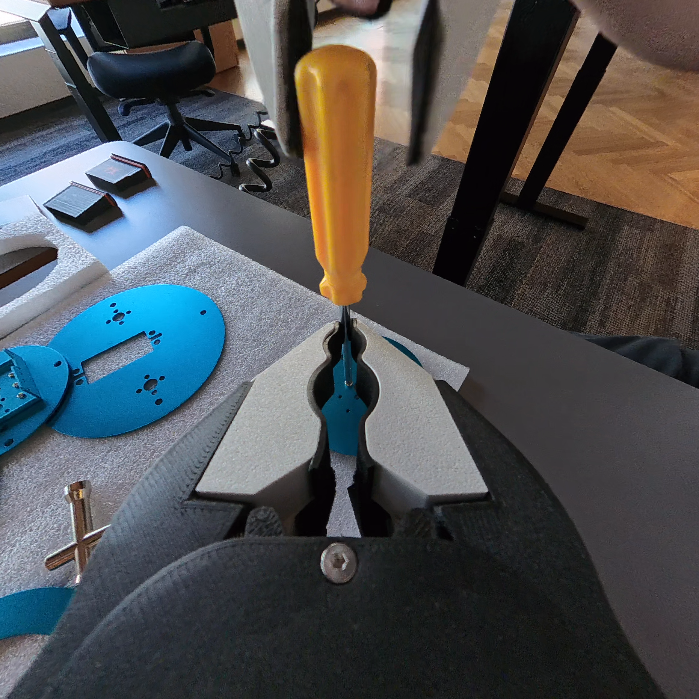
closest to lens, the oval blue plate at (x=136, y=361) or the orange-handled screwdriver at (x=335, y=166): The orange-handled screwdriver
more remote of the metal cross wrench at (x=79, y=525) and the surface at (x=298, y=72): The metal cross wrench at (x=79, y=525)
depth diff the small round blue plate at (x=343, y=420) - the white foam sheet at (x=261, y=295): -6.1 cm
